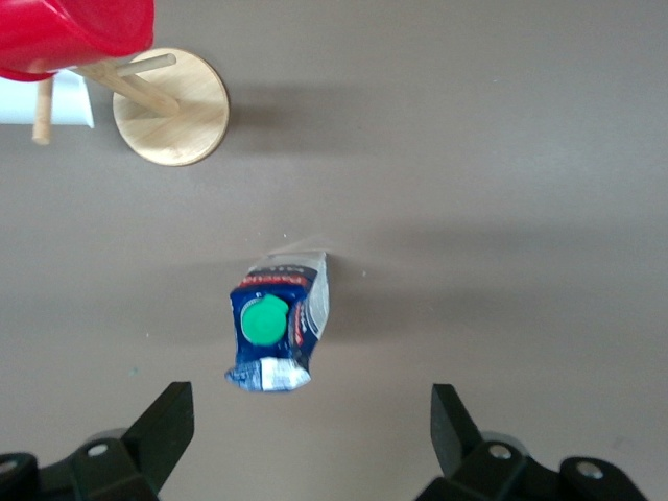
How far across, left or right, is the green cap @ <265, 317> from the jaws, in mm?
41mm left
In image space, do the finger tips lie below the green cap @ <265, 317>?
yes
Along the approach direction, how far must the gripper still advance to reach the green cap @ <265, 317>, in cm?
12.3cm
